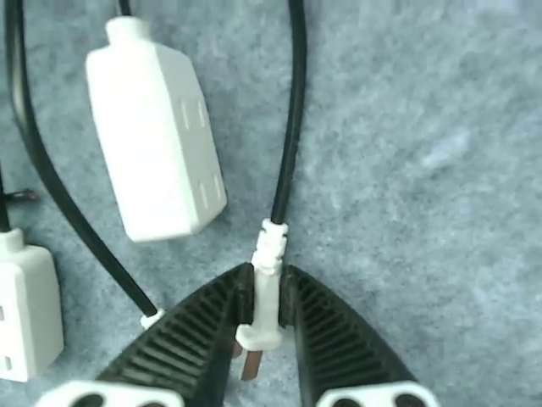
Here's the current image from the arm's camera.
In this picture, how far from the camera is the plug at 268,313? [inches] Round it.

5

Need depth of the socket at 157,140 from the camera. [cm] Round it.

9

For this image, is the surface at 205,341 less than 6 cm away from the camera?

no

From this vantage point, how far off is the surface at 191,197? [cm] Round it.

10

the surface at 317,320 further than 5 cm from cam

yes

